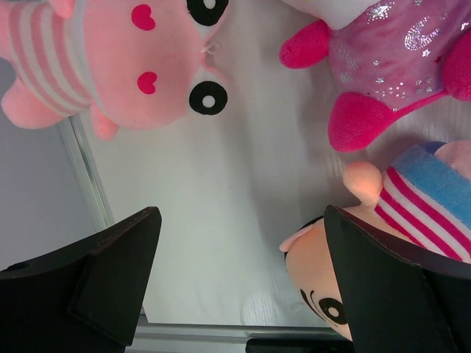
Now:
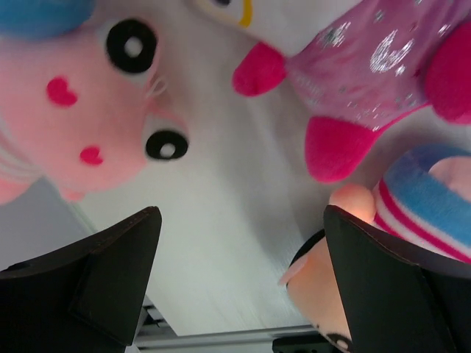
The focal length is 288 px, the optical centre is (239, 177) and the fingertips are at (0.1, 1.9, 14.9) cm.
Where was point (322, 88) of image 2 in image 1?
[358, 60]
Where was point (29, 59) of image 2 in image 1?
out of view
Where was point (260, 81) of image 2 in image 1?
[306, 53]
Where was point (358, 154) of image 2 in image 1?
[377, 126]
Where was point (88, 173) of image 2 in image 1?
[136, 101]
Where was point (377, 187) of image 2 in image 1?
[384, 172]
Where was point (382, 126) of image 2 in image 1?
[401, 108]
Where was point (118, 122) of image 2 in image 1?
[178, 60]
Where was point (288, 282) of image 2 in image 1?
[288, 249]
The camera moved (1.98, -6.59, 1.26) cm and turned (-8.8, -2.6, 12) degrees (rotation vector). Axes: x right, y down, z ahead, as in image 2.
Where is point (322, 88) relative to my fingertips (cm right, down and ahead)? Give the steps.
In image 1: (358, 60)
Lens distortion: small
With the camera's turn undone = (358, 60) rotated by (8.8, 2.6, -12) degrees = (350, -25)
Shift in y = -25 − 88 = -113 px
Pixels from centre = -25 − 177 = -202 px
Depth = (focal length × move down − pixels from centre × move ahead) / shift = (288 × (-6.59) − (-202) × 1.26) / (-113) = (-1897.92 − (-254.52)) / (-113) = -1643.4 / (-113) = 14.5 cm
Right of the camera = (x − centre x) × depth / focal length = (322 − 239) × 14.5 / 288 = 4.2 cm
Down from the camera = (y − centre y) × depth / focal length = (88 − 177) × 14.5 / 288 = -4.5 cm
Offset = (right, down, depth) − fingertips = (4.2, -4.5, 14.5) − (0.1, 1.9, 14.9) = (4.1, -6.4, -0.4) cm
Between the fingers? no
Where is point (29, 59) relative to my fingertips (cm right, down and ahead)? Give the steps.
In image 1: out of view, so can't triangulate
Depth by eye ≈ 14.6 cm
Right of the camera ≈ -10.8 cm
Down from the camera ≈ -6.1 cm
Offset = (right, down, depth) − fingertips = (-10.8, -6.1, 14.6) − (0.1, 1.9, 14.9) = (-10.9, -8.0, -0.3) cm
Between the fingers? no
